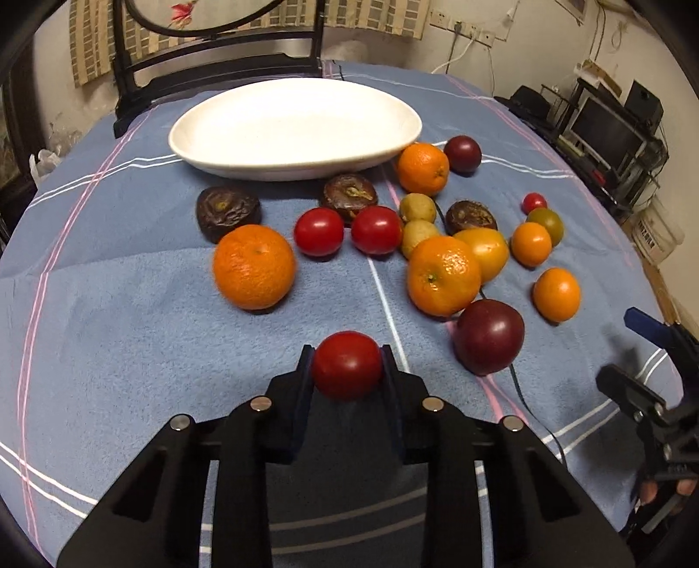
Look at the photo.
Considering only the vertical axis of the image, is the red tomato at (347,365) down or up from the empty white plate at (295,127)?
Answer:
down
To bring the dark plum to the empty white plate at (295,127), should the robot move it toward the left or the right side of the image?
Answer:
left
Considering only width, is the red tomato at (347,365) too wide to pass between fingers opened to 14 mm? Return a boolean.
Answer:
true
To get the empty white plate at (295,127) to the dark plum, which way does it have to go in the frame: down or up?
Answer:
down
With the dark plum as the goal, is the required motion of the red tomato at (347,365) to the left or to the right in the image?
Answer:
right
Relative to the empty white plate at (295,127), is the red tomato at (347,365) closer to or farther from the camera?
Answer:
closer
